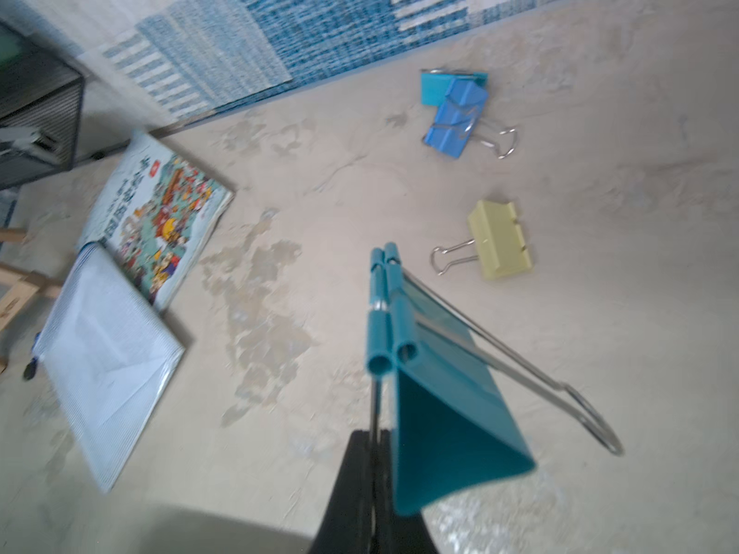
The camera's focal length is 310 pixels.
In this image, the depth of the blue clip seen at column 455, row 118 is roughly 0.248 meters.
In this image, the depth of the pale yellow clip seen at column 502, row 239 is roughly 0.233 meters.
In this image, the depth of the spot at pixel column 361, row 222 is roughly 0.297 meters.
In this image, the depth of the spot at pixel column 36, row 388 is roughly 0.430 meters.
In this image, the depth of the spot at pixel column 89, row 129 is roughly 0.487 meters.
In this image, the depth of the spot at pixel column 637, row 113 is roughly 0.228 meters.
